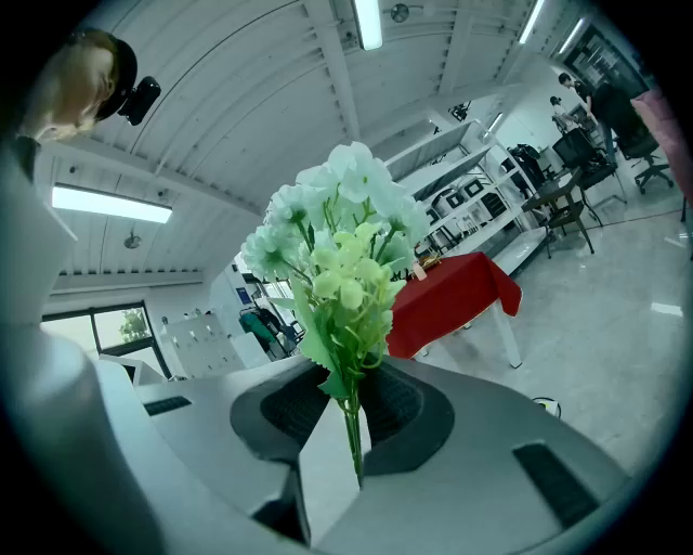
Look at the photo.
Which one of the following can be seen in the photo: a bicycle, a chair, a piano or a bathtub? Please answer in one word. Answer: Chair
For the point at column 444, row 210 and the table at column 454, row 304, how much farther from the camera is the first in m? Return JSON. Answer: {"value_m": 0.86}
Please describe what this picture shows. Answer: A wide-angle view of an indoor workspace shows a bunch of pale artificial-looking flowers in front of a gripper, with furniture, shelving and people in the background.
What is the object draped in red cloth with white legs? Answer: A table
